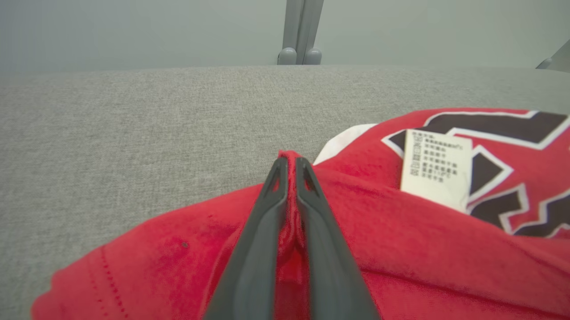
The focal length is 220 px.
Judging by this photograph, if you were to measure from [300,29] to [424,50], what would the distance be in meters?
0.33

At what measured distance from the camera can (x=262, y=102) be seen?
172 millimetres

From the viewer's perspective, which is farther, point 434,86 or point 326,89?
point 434,86

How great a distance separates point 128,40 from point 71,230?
0.42 m

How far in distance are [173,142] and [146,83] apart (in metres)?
0.08

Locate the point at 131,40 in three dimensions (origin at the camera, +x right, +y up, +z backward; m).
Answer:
(-0.286, 0.205, -0.386)

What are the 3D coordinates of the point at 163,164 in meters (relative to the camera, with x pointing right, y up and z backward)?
(-0.071, -0.007, -0.123)

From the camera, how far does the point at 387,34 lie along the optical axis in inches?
19.56

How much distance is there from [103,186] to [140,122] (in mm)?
50

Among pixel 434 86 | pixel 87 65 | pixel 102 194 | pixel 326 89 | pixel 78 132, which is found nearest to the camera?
pixel 102 194

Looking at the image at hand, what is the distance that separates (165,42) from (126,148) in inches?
14.59

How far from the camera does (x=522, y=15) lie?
513 mm

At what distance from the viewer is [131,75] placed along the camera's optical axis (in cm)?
18.0

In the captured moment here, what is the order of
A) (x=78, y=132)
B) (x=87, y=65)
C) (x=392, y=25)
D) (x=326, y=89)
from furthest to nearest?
(x=392, y=25)
(x=87, y=65)
(x=326, y=89)
(x=78, y=132)

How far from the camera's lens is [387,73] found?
0.23 m

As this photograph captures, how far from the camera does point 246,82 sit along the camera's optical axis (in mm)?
189

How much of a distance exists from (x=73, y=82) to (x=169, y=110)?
9.3 cm

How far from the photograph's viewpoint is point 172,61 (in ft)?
1.42

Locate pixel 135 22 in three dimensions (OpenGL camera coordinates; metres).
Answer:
(-0.266, 0.227, -0.367)

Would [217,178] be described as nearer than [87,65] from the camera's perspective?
Yes

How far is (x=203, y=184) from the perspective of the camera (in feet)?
0.39

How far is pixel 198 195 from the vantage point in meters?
0.11
